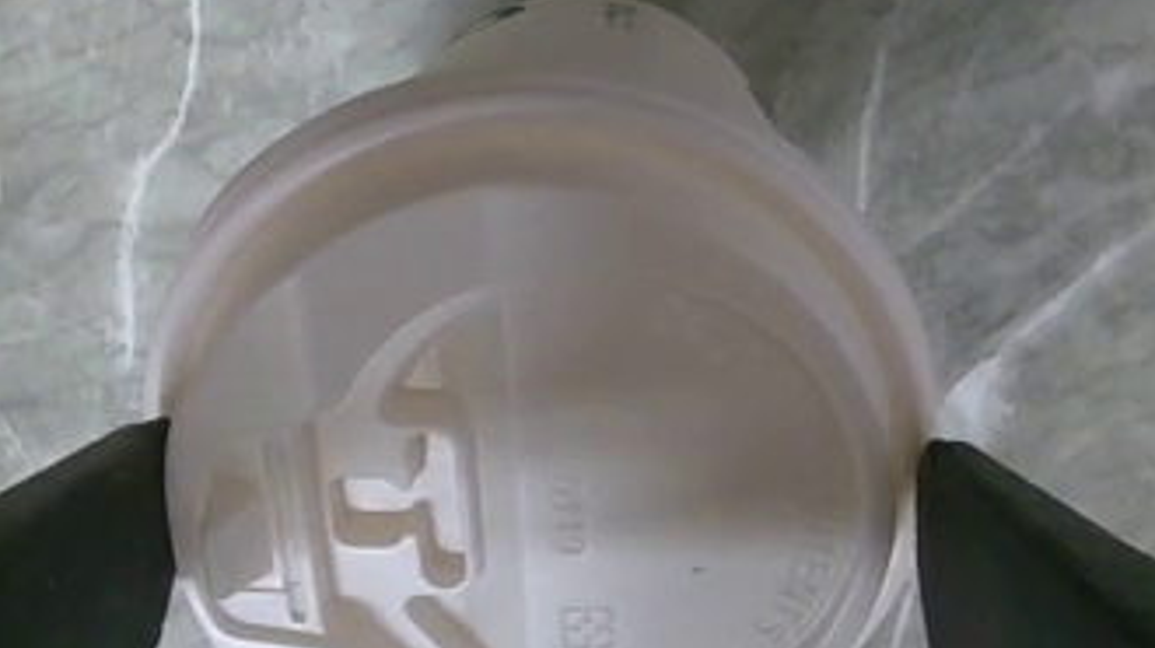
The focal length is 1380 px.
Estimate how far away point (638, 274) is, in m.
0.134
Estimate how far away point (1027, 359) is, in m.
0.269
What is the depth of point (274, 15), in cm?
24.6
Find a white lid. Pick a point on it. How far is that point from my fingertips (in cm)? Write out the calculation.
Where the fingertips would meet: pixel (549, 459), depth ≈ 14.9 cm
White lid: pixel (544, 376), depth ≈ 13.9 cm
Forward = object depth − fingertip depth = 13.9 − 14.9 = -1.0 cm
Right of the fingertips ≈ 0.0 cm
Down from the fingertips ≈ -1.0 cm
Straight-line distance = √(forward² + right² + down²) = √((-1.0)² + 0.0² + (-1.0)²) = 1.4 cm
